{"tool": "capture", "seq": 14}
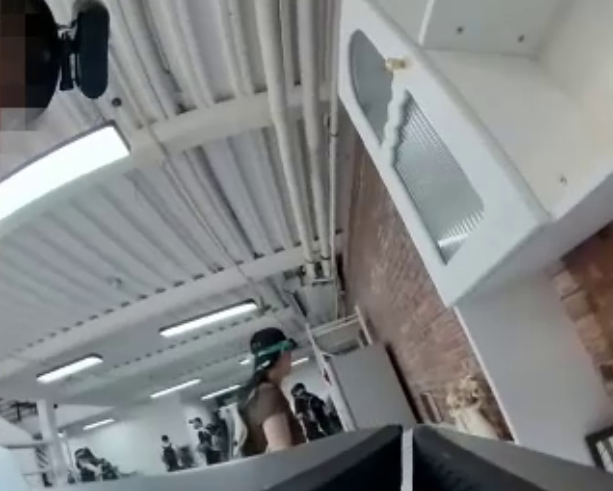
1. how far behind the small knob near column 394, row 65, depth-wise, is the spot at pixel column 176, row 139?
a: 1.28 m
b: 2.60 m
a
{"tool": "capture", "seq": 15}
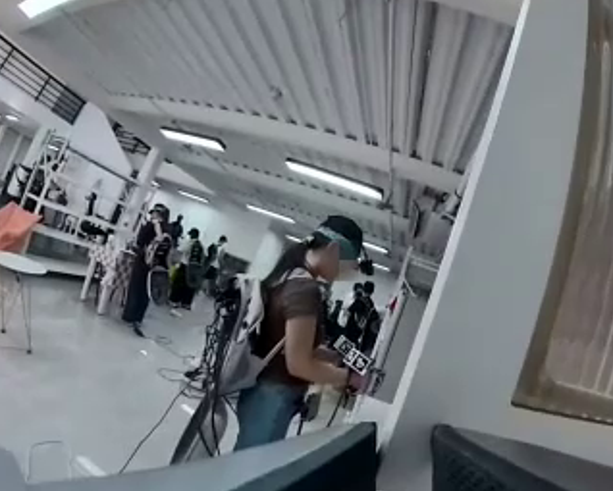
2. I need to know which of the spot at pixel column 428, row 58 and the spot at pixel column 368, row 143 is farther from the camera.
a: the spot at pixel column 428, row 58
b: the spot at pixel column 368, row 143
b
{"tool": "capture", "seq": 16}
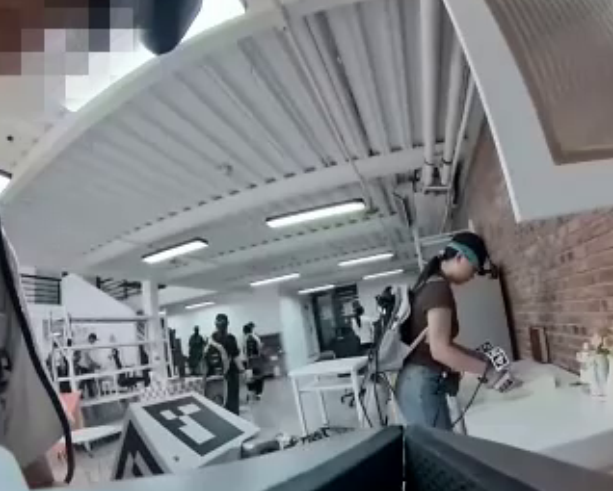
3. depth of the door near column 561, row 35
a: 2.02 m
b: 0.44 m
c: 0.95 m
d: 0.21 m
d
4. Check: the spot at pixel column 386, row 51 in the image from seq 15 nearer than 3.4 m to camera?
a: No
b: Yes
b
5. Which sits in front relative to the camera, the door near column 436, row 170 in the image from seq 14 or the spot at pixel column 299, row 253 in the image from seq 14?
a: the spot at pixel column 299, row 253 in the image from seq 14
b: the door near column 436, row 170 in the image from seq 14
b
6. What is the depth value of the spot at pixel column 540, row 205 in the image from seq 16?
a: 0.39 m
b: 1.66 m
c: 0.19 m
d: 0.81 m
c
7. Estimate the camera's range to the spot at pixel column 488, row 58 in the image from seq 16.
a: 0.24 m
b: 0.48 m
a
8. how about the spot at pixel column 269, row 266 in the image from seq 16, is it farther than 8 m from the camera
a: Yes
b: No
b
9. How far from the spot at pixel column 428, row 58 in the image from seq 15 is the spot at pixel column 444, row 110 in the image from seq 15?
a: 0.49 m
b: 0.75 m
a
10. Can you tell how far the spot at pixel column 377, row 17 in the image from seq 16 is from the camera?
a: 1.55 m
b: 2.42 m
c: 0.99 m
a
